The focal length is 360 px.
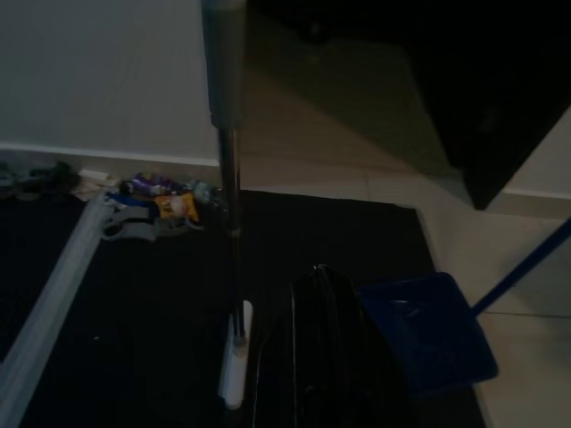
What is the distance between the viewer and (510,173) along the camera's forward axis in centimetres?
80.3

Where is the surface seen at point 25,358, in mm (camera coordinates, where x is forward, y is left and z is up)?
(445, 320, -186)

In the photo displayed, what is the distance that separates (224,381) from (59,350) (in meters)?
0.22

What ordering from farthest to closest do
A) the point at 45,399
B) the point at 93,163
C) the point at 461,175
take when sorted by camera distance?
the point at 461,175 > the point at 93,163 > the point at 45,399

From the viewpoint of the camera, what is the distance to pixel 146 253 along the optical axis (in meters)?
0.57

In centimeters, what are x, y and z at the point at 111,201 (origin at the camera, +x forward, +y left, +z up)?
(61.0, 29.3, 0.9)

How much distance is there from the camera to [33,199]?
2.000 ft

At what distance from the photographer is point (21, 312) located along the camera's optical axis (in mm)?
482

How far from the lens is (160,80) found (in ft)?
1.76

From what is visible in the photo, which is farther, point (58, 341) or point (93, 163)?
point (93, 163)

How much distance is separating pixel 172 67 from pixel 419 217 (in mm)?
573

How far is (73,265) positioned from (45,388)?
17.2 centimetres

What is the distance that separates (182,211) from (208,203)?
0.06m

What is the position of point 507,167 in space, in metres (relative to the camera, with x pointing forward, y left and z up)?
(0.804, -0.490, 0.087)

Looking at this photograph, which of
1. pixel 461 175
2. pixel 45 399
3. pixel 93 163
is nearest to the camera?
pixel 45 399

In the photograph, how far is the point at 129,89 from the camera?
21.51 inches

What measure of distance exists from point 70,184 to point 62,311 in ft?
0.74

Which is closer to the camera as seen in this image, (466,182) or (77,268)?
(77,268)

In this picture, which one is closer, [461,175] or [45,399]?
[45,399]

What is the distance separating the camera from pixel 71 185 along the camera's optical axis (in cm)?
61.3

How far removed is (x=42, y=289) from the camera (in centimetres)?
50.6

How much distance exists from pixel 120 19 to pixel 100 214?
0.31 meters

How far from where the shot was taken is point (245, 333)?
437 mm
